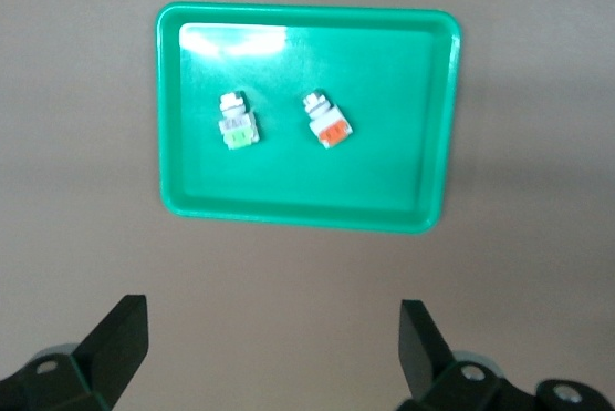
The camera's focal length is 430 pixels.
**Question:** Does the green tray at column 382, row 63 appear on the left or right relative to the tool tip?
**Answer:** Right.

**Question:** Along the approach direction, how far must the gripper still advance to reach the green tray?
**Answer:** 34.1 cm.

